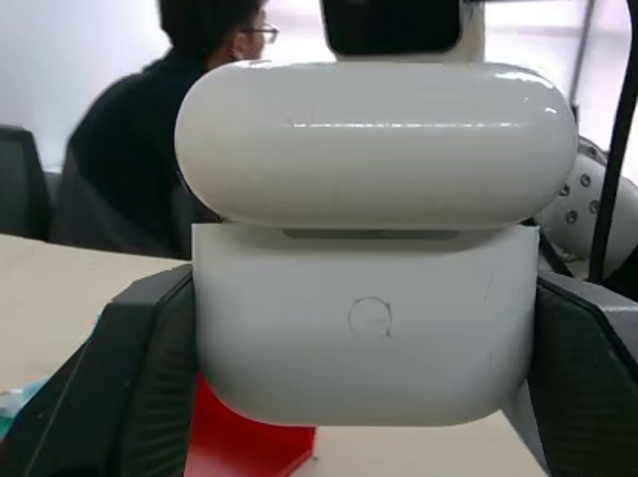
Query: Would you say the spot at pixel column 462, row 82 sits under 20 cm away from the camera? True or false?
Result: True.
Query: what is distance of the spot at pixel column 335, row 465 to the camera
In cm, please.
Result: The spot at pixel column 335, row 465 sits about 33.2 cm away.
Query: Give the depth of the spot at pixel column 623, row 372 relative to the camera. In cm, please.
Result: 6.6 cm, roughly.
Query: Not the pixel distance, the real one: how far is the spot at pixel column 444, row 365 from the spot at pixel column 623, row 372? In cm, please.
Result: I get 2.4 cm.
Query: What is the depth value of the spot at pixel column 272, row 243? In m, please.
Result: Roughly 0.087 m from the viewpoint.
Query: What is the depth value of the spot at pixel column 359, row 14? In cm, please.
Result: Approximately 17.5 cm.
